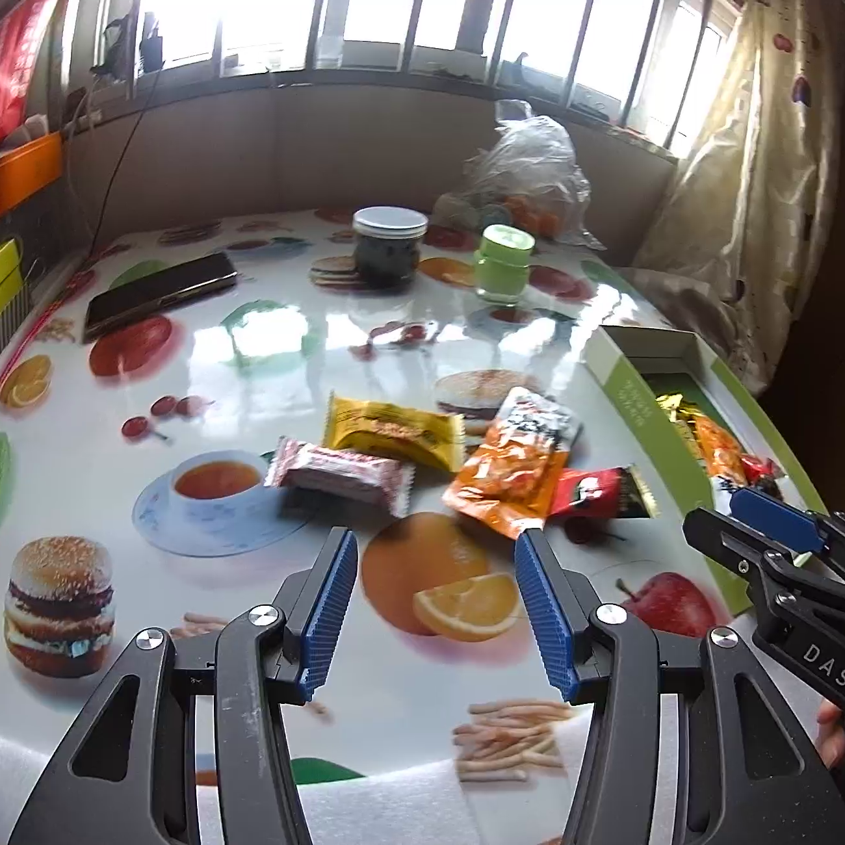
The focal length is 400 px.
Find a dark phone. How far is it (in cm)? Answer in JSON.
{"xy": [173, 286], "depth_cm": 30.2}
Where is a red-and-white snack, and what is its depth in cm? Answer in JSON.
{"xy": [357, 476], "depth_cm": 19.3}
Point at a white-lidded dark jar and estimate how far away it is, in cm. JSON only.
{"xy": [390, 233], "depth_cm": 32.4}
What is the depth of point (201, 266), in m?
0.33
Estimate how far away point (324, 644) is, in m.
0.08
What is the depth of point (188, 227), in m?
0.43
